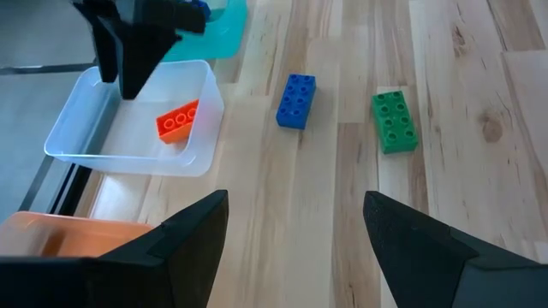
**Question:** Suppose the image is cut in two down the middle and only the left piece is saved. Is the green block seen at (394, 121) in the saved piece?
[a] no
[b] yes
**Answer:** a

**Question:** Starting at the blue block seen at (296, 101) in the picture, which horizontal direction leads away from the green block seen at (394, 121), right or left?
[a] right
[b] left
**Answer:** b

